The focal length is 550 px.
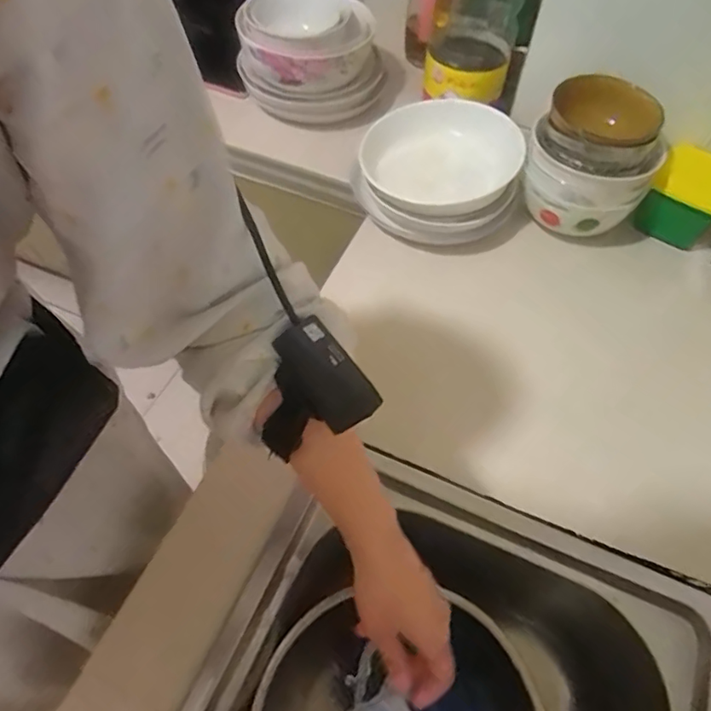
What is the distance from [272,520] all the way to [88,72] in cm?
41.2

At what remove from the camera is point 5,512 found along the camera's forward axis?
0.33 metres

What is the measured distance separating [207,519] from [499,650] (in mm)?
310

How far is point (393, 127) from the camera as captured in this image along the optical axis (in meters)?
0.73

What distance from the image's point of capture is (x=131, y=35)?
0.736 feet

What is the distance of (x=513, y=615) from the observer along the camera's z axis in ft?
1.92

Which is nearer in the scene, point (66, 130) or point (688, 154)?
point (66, 130)

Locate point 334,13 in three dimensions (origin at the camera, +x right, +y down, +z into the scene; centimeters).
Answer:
(-3.0, -49.3, 79.4)

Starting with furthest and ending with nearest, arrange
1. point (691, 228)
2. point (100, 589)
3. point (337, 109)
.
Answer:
point (337, 109)
point (691, 228)
point (100, 589)

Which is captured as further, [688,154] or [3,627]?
[688,154]

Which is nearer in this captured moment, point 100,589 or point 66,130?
point 66,130

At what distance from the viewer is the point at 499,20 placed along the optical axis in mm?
722

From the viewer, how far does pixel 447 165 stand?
712 millimetres

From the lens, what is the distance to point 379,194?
67.4 cm

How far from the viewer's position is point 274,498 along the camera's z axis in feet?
1.74

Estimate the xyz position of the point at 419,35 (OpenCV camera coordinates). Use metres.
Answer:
(0.100, -0.495, 0.852)

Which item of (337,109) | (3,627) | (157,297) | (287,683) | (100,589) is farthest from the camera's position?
(337,109)

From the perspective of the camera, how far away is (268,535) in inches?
20.55

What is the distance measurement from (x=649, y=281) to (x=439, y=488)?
389 millimetres

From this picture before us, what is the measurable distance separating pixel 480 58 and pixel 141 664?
0.81 m

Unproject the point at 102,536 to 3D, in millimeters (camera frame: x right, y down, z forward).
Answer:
(-219, 157, 480)

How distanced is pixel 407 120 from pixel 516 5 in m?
0.19

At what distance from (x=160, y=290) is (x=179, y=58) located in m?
0.12
